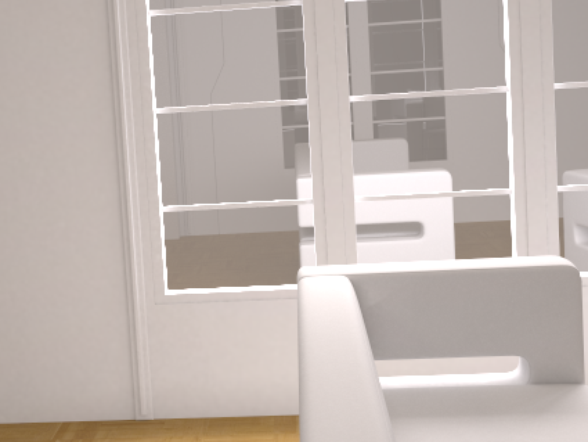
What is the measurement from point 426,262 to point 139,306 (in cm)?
174

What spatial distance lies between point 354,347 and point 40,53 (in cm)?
275

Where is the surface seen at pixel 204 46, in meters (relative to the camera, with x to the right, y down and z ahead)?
(-0.37, -0.72, 5.03)

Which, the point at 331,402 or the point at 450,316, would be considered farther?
the point at 450,316

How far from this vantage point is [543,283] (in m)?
3.61

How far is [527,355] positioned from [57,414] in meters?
2.32

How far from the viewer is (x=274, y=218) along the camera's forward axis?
16.8 feet

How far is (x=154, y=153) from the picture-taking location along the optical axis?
5.05 metres

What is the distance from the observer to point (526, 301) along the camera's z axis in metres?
3.62

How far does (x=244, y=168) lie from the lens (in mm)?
5100

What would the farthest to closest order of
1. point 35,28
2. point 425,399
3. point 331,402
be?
point 35,28, point 425,399, point 331,402

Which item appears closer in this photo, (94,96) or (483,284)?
(483,284)

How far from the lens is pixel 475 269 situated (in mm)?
3613

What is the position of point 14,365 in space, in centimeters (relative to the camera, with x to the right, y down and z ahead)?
(-119, 62, 516)

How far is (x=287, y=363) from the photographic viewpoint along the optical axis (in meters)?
5.16

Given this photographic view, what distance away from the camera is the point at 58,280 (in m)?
5.11

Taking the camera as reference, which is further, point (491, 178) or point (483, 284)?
point (491, 178)

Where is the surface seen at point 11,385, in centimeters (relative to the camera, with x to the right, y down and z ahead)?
(-121, 71, 517)

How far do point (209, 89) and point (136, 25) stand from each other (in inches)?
15.7

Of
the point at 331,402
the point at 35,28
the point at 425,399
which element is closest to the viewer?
the point at 331,402

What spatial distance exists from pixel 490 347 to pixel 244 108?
182 centimetres

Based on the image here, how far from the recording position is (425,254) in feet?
16.9

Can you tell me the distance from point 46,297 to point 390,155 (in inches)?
61.1
